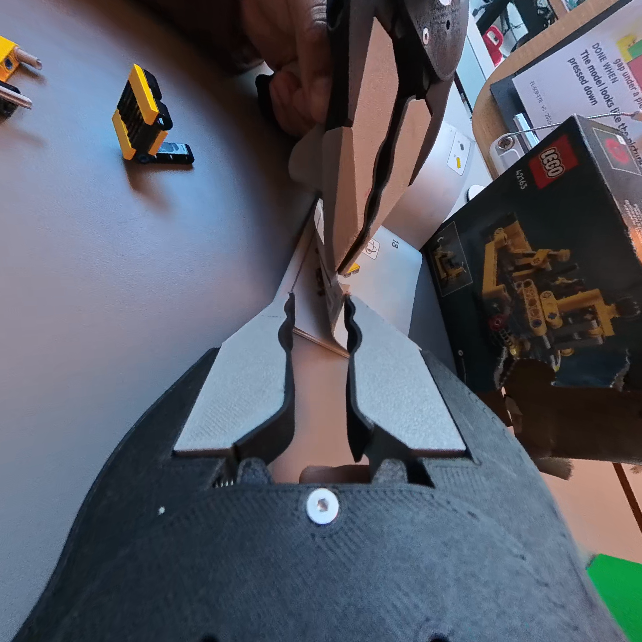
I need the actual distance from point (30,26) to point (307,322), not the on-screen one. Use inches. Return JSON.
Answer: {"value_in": 8}
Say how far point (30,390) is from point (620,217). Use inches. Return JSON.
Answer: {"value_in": 10}
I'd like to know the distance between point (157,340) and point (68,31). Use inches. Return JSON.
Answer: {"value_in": 7}
